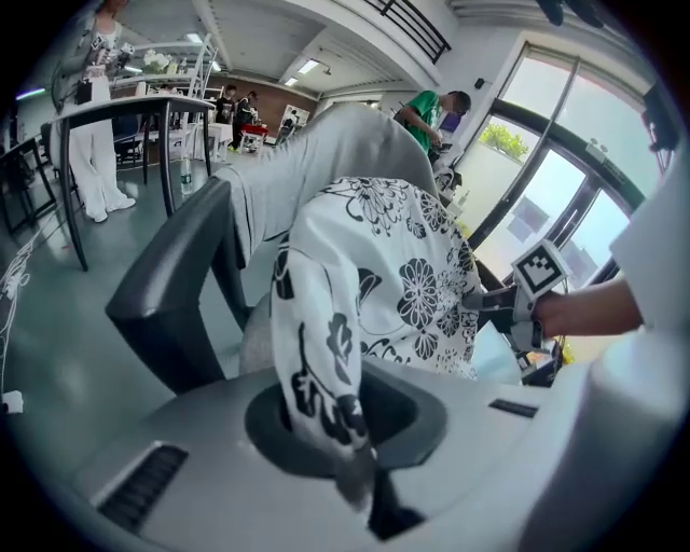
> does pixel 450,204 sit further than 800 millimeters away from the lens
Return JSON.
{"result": true}
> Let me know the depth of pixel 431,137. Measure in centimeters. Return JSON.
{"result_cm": 102.2}
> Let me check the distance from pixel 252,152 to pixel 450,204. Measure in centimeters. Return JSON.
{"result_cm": 541.3}
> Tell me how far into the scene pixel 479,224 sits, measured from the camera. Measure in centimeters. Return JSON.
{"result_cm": 189.3}
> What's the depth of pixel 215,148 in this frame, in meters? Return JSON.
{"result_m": 1.883}
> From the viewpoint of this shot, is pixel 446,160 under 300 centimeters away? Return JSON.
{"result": true}
